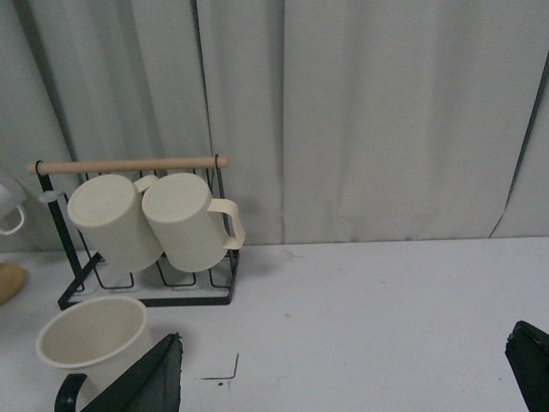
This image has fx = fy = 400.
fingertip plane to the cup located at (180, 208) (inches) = 12.4
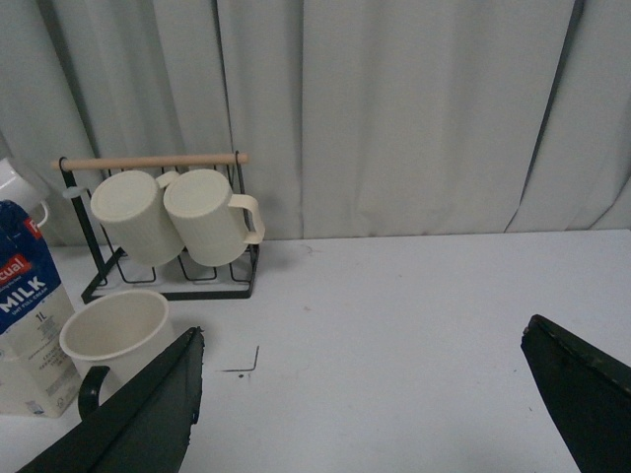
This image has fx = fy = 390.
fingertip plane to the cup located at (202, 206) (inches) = 12.3
